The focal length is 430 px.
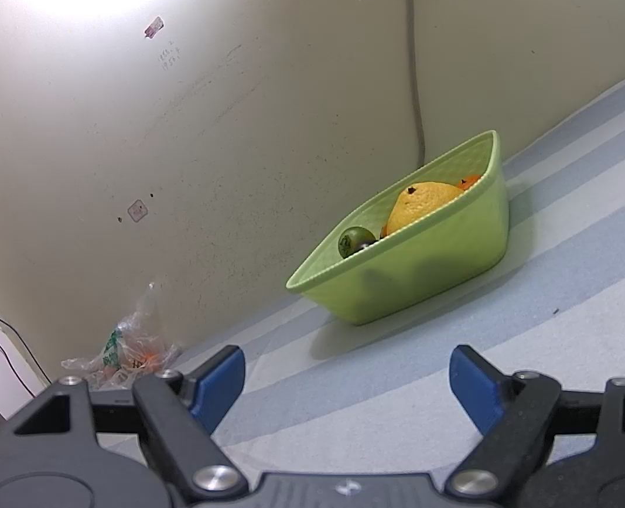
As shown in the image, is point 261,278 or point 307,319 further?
point 261,278

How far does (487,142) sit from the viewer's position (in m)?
0.35

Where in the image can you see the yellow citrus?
[423,205]

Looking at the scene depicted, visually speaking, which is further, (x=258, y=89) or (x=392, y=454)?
(x=258, y=89)

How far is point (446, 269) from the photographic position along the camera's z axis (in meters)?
0.26

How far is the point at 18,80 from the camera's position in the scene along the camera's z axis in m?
0.57

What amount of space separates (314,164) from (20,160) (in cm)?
53.0

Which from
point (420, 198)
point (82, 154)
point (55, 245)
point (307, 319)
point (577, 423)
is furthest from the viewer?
point (55, 245)

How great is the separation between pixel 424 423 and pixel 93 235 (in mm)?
625

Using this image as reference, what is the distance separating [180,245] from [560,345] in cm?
54.1

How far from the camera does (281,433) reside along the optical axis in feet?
0.84

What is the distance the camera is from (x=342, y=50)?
0.46m

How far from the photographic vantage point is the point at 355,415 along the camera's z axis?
22.3cm

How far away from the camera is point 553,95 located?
1.367 feet

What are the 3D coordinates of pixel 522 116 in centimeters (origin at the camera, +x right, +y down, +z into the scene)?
(23.6, -15.6, 43.6)

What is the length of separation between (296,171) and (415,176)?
17.2 centimetres

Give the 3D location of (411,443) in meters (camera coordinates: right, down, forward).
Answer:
(0.042, 0.084, 0.176)

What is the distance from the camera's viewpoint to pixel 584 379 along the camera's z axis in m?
0.14
